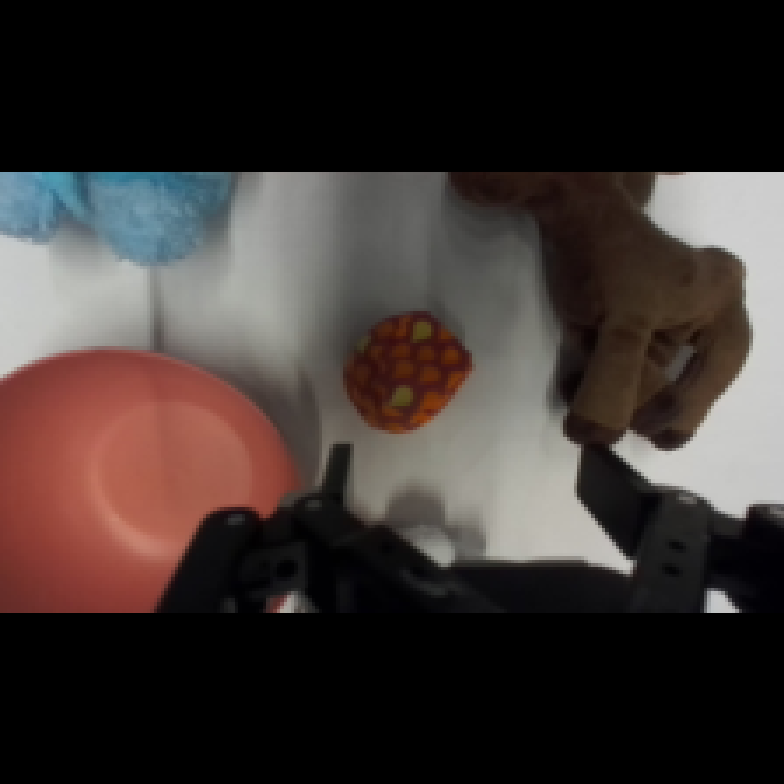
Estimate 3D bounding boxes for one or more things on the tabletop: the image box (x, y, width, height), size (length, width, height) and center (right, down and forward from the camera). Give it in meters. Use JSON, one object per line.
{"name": "brown plush toy", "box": [452, 172, 300, 276], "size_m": [0.195, 0.115, 0.060], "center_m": [0.128, -0.052, 0.241]}
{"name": "orange patterned ball", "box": [346, 312, 126, 122], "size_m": [0.065, 0.054, 0.051], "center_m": [0.006, -0.014, 0.243]}

